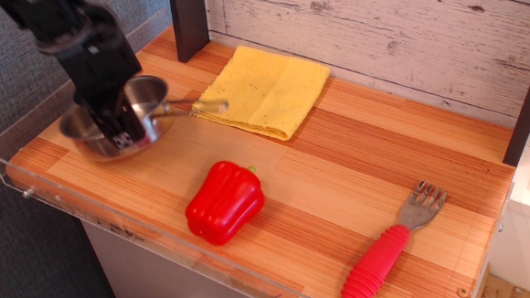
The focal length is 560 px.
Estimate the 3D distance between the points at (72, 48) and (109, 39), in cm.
2.6
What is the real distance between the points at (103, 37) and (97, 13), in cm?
2.1
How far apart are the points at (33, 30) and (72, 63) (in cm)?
3.2
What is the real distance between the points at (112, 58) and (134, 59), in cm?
1.6
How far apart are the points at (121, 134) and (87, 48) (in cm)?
6.3
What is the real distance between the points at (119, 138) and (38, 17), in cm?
9.4
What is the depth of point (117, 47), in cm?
39.1
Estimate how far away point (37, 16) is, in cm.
35.7
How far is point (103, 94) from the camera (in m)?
0.40
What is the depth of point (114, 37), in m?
0.39
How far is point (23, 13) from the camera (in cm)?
35.3
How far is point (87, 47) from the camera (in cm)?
38.0
